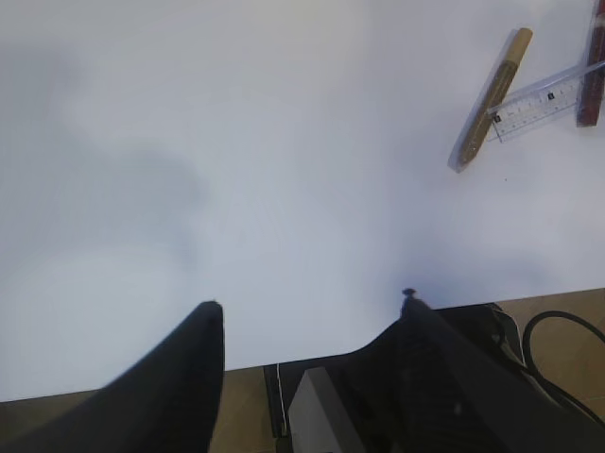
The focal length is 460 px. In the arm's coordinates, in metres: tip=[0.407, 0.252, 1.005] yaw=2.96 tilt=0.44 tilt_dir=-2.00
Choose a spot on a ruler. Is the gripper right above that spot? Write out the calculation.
Ruler: pixel (549, 99)
Going straight down, the gripper lands at: (270, 269)
Offset right in the picture ~ 0.230 m
Offset up in the picture ~ 0.143 m
Picture right, in the arm's axes = (cos(yaw), sin(yaw)) = (cos(2.96), sin(2.96)) = (-0.984, 0.181)
Picture up, in the arm's axes = (-sin(yaw), cos(yaw)) = (-0.181, -0.984)
Move = offset right * picture right + offset up * picture up = 0.230 * (-0.984, 0.181) + 0.143 * (-0.181, -0.984) = (-0.252, -0.099) m
Target = tip + move = (0.407, 0.252) + (-0.252, -0.099) = (0.155, 0.153) m
Distance to move = sqrt((-0.252)**2 + (-0.099)**2) = 0.271 m
Lined up (within 0.02 m)? 0.271 >= 0.02, so no
